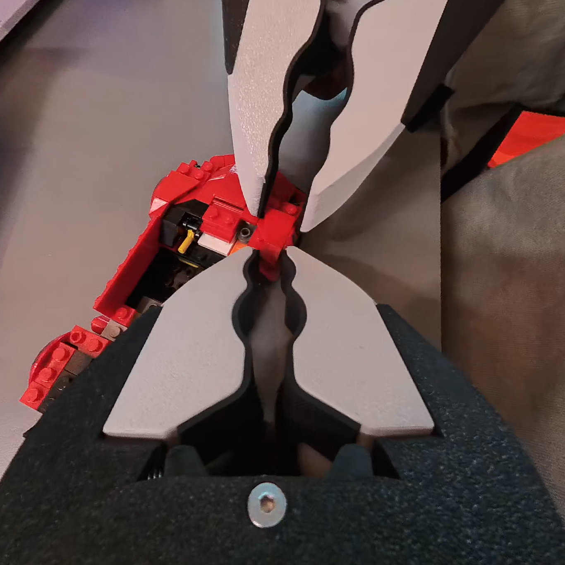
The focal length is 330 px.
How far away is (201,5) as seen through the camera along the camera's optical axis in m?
0.25

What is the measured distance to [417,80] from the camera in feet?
0.38

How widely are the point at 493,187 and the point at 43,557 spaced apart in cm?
24.7

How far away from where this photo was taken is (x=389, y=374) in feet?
0.25

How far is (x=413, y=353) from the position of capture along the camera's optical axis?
82 millimetres

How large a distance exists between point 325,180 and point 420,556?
0.371 ft

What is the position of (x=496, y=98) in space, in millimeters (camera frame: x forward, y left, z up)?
(226, -142, 124)

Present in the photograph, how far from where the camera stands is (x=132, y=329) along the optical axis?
8.7cm

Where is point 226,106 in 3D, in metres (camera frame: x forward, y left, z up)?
(0.211, 0.037, 0.115)

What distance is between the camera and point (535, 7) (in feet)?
0.59

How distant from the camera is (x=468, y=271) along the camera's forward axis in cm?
19.9

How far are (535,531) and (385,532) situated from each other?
2.4 cm

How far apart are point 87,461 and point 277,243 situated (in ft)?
0.33

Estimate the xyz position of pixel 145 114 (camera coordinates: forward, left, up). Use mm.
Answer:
(208, 89, 109)

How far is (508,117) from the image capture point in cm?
30.7

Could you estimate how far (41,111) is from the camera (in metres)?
0.21
